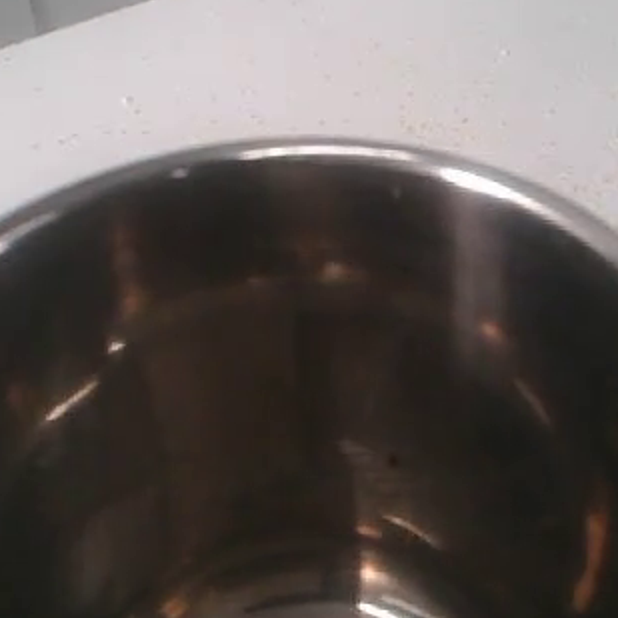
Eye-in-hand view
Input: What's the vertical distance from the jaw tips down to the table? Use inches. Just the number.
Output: 5.5
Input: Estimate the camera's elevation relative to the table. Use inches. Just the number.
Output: 9.7
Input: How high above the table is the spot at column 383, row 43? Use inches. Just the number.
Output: 0.0
